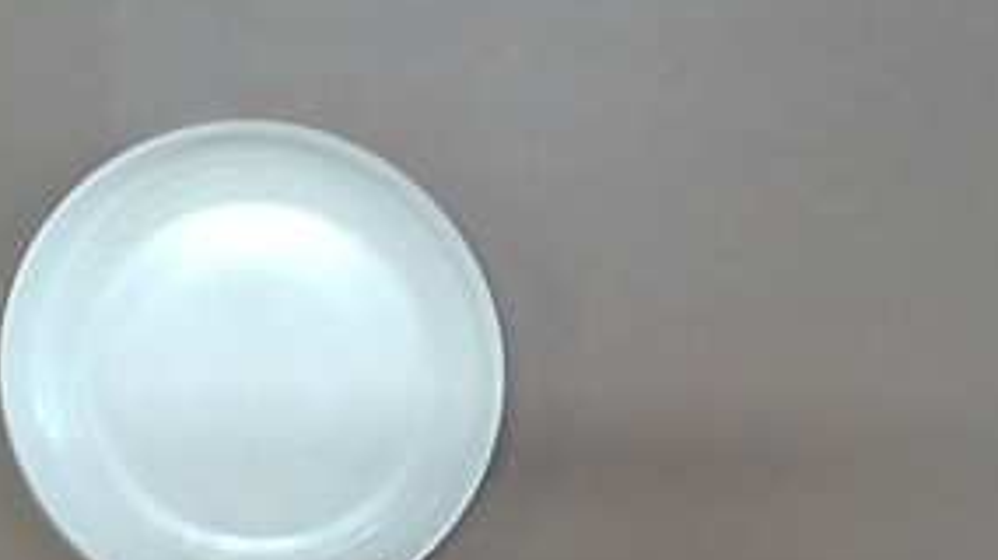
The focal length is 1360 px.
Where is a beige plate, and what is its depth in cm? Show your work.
Pixel: (250, 369)
Edge pixels: (73, 194), (432, 552)
Size in pixels = √((432 − 73)² + (552 − 194)²) = 507 px
Actual size ≈ 19.9 cm
Depth = focal length × actual size ÷ size in pixels = 1360 × 19.9 ÷ 507 = 53.4 cm
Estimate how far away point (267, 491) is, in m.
0.564
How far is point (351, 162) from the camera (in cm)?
52.4
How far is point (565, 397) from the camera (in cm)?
55.8
